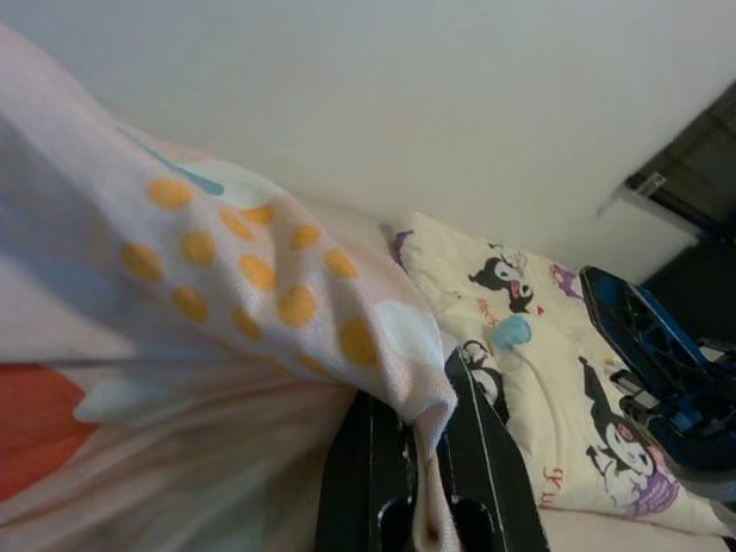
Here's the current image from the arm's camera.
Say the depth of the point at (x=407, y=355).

79 mm

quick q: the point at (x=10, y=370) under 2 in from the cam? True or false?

false

